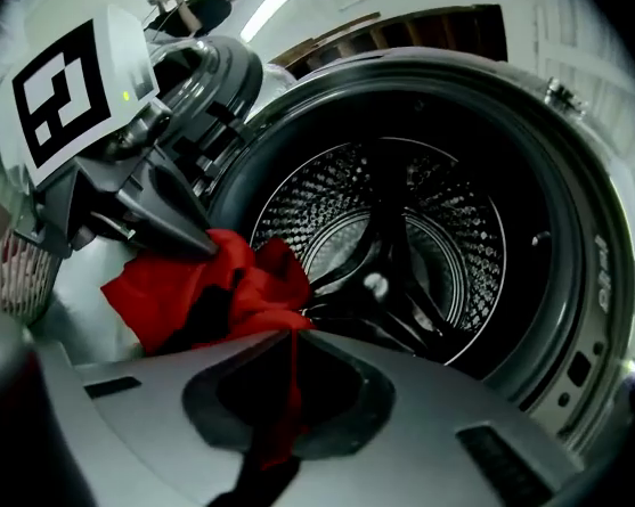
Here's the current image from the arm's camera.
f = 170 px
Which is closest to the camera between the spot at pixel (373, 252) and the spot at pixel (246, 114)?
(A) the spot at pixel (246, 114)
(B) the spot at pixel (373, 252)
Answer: (A) the spot at pixel (246, 114)
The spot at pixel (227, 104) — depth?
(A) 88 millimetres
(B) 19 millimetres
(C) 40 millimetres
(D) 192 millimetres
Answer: (D) 192 millimetres
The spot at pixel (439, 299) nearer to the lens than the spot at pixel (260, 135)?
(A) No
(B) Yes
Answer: (A) No
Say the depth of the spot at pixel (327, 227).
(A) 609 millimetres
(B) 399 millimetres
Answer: (A) 609 millimetres
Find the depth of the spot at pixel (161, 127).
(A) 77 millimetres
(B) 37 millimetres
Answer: (A) 77 millimetres
